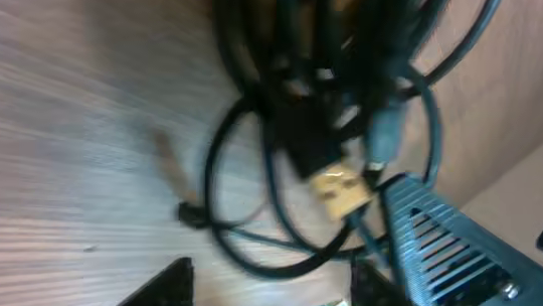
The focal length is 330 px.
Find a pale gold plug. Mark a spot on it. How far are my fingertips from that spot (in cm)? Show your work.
Where the fingertips would meet: pixel (274, 276), depth: about 9.5 cm
Pale gold plug: pixel (342, 192), depth: about 8.6 cm
Forward = object depth - fingertip depth = 8.6 - 9.5 = -0.9 cm
Right of the fingertips: about 1.8 cm
Down from the fingertips: about -2.5 cm
Straight-line distance = sqrt(forward^2 + right^2 + down^2) = sqrt((-0.9)^2 + 1.8^2 + (-2.5)^2) = 3.2 cm
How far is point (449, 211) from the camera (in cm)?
14.5
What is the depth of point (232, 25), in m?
0.111
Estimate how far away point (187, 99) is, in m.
0.127
